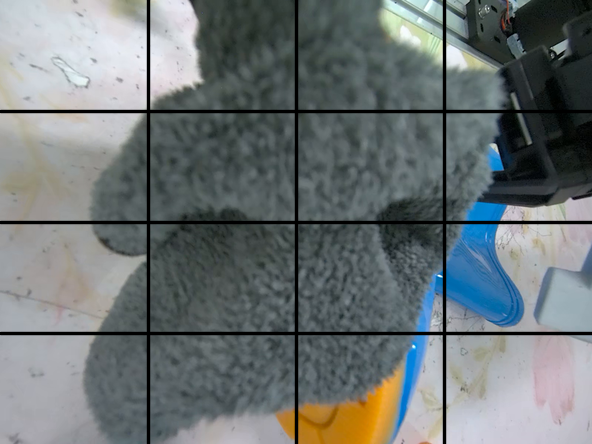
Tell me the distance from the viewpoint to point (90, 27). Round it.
13 centimeters.
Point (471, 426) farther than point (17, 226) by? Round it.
15 centimeters.
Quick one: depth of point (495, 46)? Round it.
32 centimeters.
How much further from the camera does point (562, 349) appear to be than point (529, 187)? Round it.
23 centimeters.
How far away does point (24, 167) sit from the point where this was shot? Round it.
11 centimeters.
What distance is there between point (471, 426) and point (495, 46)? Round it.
40 centimeters.
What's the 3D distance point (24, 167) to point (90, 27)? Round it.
8 centimeters.
